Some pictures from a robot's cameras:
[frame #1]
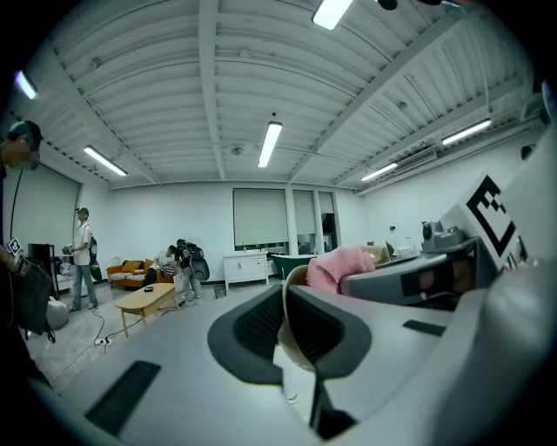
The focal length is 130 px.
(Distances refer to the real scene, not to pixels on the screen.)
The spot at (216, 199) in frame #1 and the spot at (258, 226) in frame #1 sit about 1.4 m from each other.
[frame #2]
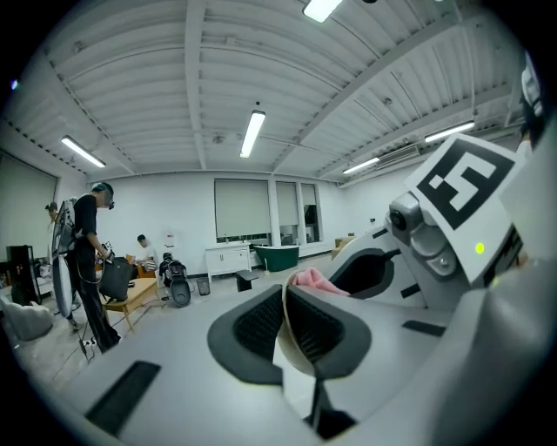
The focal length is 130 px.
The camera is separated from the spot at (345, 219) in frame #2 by 5.1 m.
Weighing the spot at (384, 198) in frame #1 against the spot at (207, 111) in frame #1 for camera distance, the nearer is the spot at (207, 111) in frame #1.
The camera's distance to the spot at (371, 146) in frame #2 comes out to 2.6 m.
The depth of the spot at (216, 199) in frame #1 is 3.4 m.
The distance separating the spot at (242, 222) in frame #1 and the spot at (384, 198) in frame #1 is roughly 4.9 m.
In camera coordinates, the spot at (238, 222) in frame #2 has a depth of 3.5 m.
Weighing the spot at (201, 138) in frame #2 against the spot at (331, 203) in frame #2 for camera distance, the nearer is the spot at (201, 138) in frame #2.
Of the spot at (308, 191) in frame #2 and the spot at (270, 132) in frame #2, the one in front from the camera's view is the spot at (270, 132) in frame #2.
